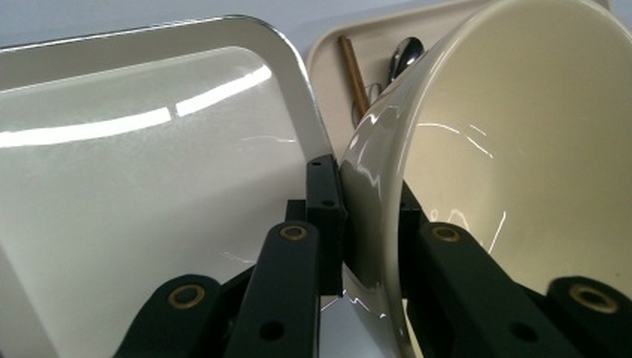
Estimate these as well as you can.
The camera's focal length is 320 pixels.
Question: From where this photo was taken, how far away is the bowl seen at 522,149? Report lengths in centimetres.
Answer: Around 11.7 cm.

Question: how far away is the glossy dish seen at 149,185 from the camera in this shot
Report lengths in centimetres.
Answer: The glossy dish seen at 149,185 sits about 14.8 cm away.

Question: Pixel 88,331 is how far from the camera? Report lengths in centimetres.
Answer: Its depth is about 13.6 cm.

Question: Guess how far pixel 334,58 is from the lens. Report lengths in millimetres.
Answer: About 192 mm.

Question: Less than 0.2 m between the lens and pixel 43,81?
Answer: Yes

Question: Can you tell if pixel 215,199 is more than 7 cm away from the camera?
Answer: Yes

